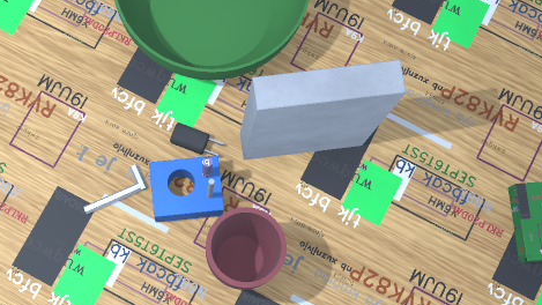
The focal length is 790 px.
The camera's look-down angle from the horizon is 75°.
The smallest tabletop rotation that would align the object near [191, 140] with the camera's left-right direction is 20°.
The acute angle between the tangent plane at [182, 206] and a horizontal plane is 0°.
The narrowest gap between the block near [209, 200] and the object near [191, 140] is 0.5 centimetres.
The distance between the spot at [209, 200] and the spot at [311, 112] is 15.0 centimetres.
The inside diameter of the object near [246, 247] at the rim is 6.3 centimetres.
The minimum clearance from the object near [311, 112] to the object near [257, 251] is 6.5 centimetres.
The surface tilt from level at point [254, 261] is 1°.
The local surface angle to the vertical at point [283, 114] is 0°.
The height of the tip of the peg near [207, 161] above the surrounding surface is 4.8 centimetres.
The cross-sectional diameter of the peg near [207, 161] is 1.0 centimetres.
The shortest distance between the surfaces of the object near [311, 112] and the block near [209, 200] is 2.8 centimetres.
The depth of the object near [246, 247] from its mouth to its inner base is 8.8 centimetres.
